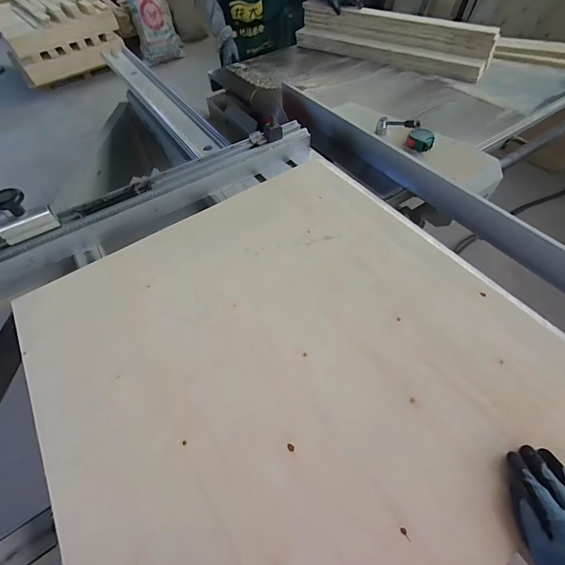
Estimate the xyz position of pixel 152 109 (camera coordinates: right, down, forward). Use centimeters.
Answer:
(-53.0, -70.4, 124.7)

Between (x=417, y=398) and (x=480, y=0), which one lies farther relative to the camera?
(x=480, y=0)

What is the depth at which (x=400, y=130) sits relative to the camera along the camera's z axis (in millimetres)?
806

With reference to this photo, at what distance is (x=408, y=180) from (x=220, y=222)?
0.48 metres

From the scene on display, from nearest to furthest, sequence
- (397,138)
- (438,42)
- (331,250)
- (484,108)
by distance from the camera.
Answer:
(331,250) → (397,138) → (484,108) → (438,42)

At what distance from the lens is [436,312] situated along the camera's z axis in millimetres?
571

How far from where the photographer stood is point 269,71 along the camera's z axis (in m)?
1.19

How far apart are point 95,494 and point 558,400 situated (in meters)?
0.70

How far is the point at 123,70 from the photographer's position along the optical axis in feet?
4.82

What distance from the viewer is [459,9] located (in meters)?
1.77

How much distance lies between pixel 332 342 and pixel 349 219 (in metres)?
0.30

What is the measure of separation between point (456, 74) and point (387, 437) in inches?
45.87

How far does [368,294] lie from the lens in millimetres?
592

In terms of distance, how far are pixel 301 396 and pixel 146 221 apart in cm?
57.7

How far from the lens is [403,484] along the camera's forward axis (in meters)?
0.42

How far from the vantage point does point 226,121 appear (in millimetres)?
1161

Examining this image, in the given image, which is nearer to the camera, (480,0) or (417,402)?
(417,402)

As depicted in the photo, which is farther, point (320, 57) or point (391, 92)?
point (320, 57)

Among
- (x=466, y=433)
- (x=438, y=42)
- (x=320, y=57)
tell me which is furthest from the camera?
(x=320, y=57)

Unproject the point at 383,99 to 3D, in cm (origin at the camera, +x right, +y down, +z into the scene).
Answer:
(34.9, -62.9, 105.3)

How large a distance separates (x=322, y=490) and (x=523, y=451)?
287 millimetres

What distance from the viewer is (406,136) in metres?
0.79

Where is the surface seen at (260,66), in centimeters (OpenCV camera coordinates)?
(-9.0, -87.4, 123.6)
